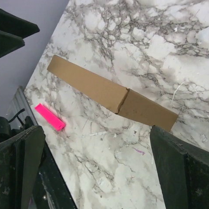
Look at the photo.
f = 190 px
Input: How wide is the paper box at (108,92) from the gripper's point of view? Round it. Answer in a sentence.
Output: That'd be about 3 cm.
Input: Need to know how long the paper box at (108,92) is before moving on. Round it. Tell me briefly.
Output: Maybe 23 cm.
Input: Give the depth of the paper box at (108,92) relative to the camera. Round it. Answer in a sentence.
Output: I'd estimate 22 cm.
